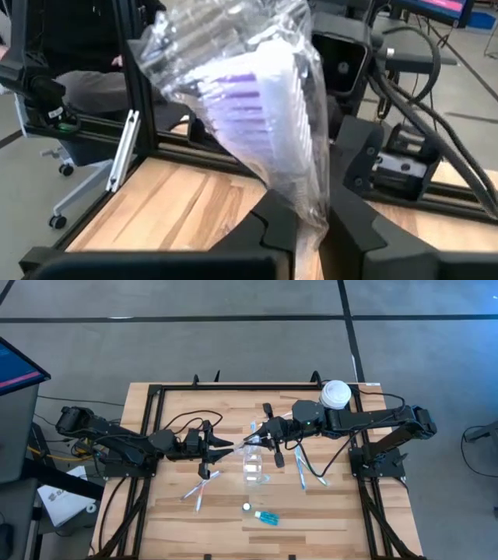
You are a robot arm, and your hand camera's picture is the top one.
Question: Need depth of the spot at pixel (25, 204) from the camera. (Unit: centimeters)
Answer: ~165.4 centimeters

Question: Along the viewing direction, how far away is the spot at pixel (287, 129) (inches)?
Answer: ~2.7 inches

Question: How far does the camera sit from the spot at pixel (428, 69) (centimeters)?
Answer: ~90.2 centimeters

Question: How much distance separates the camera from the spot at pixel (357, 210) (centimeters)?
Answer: ~7.5 centimeters

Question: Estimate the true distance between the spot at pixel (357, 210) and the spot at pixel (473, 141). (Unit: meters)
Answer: ~2.849 meters

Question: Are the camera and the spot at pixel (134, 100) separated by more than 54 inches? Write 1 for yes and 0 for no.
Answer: 0

